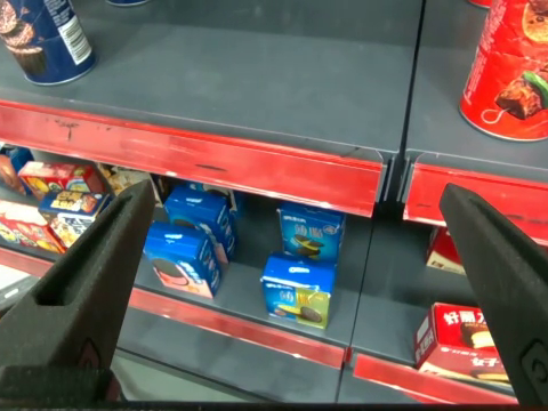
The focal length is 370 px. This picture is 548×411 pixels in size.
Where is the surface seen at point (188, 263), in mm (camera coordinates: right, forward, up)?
(-129, 568, -88)

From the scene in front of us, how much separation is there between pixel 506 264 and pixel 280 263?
455 millimetres

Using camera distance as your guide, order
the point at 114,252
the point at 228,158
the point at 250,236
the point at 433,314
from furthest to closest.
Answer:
the point at 250,236
the point at 433,314
the point at 228,158
the point at 114,252

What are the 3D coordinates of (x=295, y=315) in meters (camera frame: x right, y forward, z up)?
(0.034, 0.592, -0.175)

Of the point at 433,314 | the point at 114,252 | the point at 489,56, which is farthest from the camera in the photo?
the point at 433,314

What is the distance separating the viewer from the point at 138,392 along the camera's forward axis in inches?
42.10

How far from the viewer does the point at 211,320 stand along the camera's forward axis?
657mm

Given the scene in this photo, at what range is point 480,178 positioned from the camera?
234mm

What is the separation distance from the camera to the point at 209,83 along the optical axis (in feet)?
1.054

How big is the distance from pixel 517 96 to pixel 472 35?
0.454 feet

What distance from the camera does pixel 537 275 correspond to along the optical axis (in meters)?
0.083

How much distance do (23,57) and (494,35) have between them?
1.183 ft

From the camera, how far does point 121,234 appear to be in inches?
3.77

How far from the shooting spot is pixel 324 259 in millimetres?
628

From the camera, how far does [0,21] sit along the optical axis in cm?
29.3

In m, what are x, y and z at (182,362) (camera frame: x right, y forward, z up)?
(-0.252, 1.020, -0.431)

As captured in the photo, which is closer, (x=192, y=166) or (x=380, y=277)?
(x=192, y=166)

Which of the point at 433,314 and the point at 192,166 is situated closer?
the point at 192,166

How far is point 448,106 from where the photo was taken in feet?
0.905

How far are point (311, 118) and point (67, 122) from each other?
0.679ft

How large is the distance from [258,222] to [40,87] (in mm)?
461

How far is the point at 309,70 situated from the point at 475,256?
254 mm

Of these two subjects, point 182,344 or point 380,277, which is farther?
point 182,344
